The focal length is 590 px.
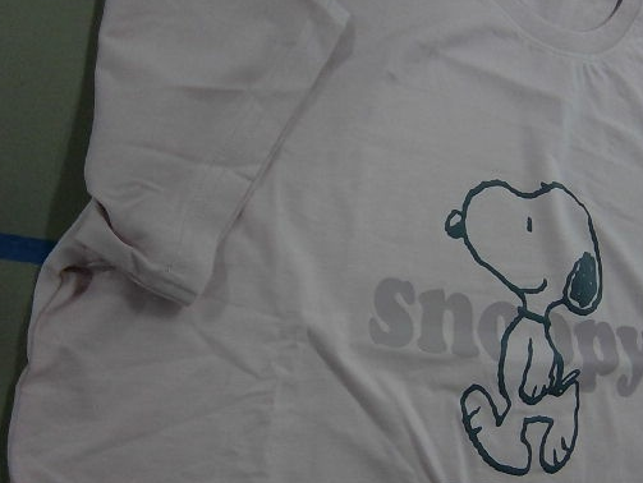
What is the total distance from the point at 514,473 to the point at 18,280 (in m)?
0.26

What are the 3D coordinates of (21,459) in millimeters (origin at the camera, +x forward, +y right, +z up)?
(223, -112, -81)

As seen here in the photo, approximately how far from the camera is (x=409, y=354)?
300 millimetres

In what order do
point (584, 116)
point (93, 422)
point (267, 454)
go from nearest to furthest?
point (93, 422) < point (267, 454) < point (584, 116)

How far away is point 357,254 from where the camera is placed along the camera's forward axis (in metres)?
0.30

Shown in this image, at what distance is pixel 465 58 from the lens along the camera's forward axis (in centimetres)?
34.8

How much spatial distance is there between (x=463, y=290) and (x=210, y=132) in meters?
0.16

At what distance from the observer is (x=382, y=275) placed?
0.30m

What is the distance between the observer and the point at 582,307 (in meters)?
0.36

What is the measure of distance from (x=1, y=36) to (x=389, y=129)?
18.0 cm

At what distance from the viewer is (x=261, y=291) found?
0.894 feet

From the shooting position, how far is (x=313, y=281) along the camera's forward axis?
28.4cm

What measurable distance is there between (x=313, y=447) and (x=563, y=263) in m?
0.19

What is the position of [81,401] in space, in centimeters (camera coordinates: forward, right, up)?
(23.4, -9.4, -6.3)

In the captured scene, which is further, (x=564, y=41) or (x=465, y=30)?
(x=564, y=41)

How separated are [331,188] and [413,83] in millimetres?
82

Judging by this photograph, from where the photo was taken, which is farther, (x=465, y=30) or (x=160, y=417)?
(x=465, y=30)

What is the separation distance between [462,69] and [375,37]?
0.189 feet

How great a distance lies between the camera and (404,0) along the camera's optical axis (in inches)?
13.24

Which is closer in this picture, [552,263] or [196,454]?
[196,454]

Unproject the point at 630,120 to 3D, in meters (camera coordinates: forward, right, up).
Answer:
(0.402, 0.212, 0.083)

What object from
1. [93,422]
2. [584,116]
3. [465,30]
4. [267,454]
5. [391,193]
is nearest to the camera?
[93,422]

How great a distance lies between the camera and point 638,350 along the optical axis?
371 millimetres
